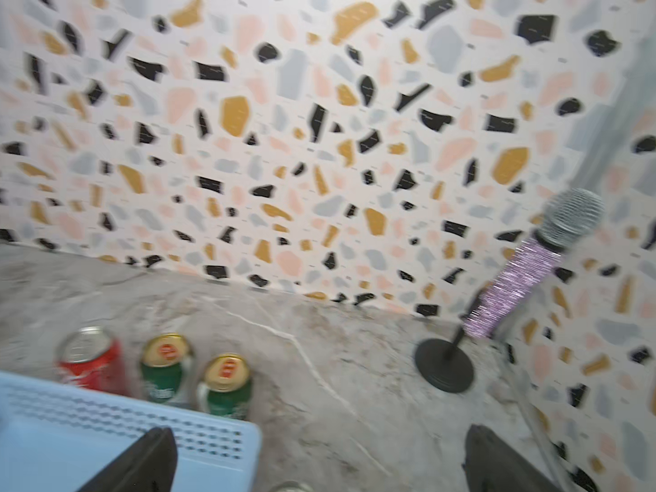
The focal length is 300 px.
How far left or right should I steer the arm to line up with the gold-topped dark green aluminium can located at 225,386? Reply in plain English.
11.0cm to the left, approximately.
Is the red can located at 90,365 sitting left or right of the fingertips? Reply in plain English.
Hmm, left.
Quick check: fingertips to the red can located at 90,365, along the approach axis, how far? Reply in plain English.
20.4cm from the fingertips.
What advance is still needed to bring the fingertips level with the gold-topped dark green aluminium can located at 225,386? Reply in plain English.
Looks like 19.2cm.
